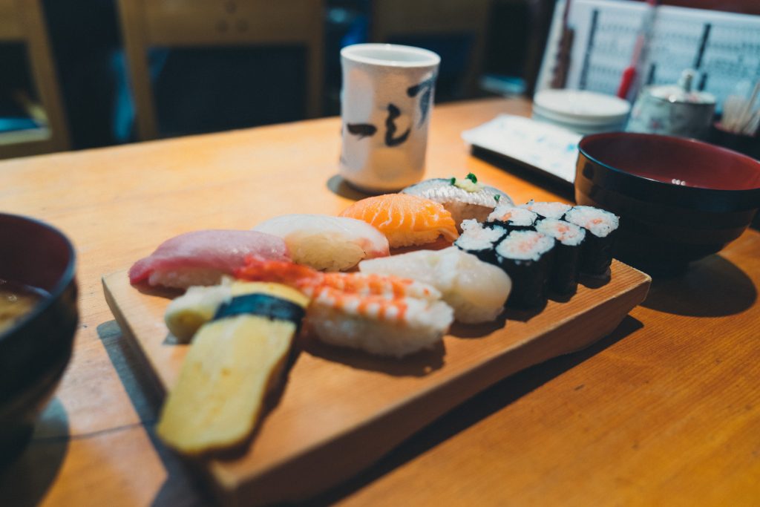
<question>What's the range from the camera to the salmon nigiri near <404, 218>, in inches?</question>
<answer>I'd estimate 13.9 in.</answer>
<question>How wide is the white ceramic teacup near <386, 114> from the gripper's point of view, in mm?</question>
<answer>My estimate is 57 mm.</answer>
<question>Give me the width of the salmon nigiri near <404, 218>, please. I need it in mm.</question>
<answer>My estimate is 28 mm.</answer>
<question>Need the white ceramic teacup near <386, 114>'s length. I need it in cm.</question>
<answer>Estimated 9.6 cm.</answer>
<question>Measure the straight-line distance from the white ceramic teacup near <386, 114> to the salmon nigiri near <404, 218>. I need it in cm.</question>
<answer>I get 9.2 cm.</answer>
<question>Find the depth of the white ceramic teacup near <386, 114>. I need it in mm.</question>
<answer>The depth is 413 mm.</answer>
